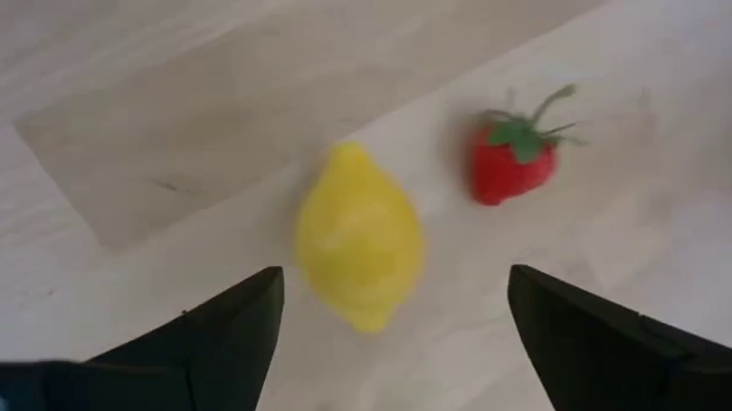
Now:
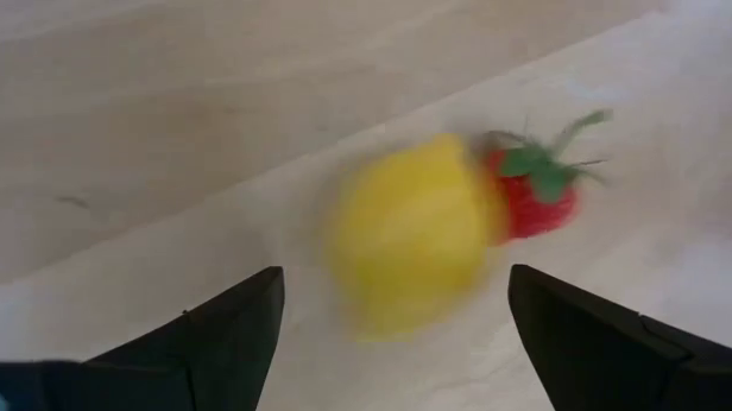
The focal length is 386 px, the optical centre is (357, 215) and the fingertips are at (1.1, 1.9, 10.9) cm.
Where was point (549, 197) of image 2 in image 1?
[528, 159]
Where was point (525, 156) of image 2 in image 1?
[509, 128]
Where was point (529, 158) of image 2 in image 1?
[512, 130]
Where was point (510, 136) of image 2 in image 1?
[500, 112]
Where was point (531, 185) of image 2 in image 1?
[513, 151]
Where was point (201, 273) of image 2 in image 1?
[251, 244]
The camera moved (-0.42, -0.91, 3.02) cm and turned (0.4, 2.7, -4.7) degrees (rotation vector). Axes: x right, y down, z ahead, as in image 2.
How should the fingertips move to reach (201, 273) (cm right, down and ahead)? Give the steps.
Match in image 1: (251, 244)
Lens distortion: small
Without the rotation = (251, 244) rotated by (-0.4, -2.7, 4.7) degrees = (229, 237)
Disparity in y = 237 - 273 = -36 px
Pixels from centre = 237 - 215 = 22 px
Depth = (focal length · move down - pixels from centre · move ahead) / disparity = (386 · (-0.91) - 22 · 3.02) / (-36) = (-351.26 - 66.44) / (-36) = -417.7 / (-36) = 11.6 cm
Right of the camera = (x - centre x) · depth / focal length = (201 - 357) · 11.6 / 386 = -4.7 cm
Down from the camera = (y - centre y) · depth / focal length = (273 - 215) · 11.6 / 386 = 1.7 cm
Offset = (right, down, depth) - fingertips = (-4.7, 1.7, 11.6) - (1.1, 1.9, 10.9) = (-5.8, -0.2, 0.7) cm
If I closed now, would that point be between the fingertips? no
